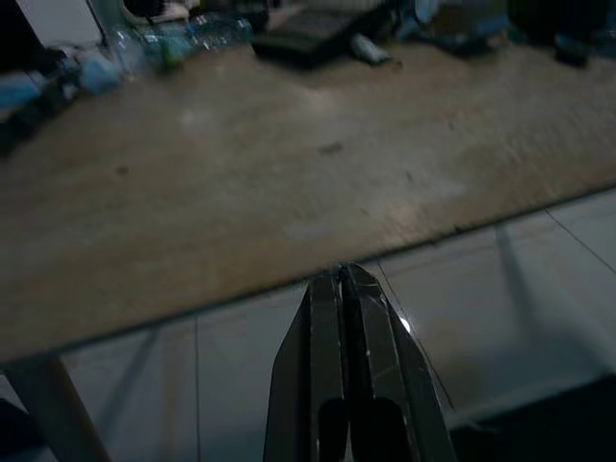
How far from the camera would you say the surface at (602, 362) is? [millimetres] 834 millimetres.
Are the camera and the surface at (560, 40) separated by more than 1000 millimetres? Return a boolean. False
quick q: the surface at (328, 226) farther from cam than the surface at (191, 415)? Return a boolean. False
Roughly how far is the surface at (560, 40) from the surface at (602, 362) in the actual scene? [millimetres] 732 millimetres.
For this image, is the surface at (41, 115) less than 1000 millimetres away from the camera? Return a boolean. True
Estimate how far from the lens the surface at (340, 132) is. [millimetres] 381 millimetres.
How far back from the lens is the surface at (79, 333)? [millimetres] 249 millimetres.
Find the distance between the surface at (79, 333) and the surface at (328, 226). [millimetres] 177 millimetres.
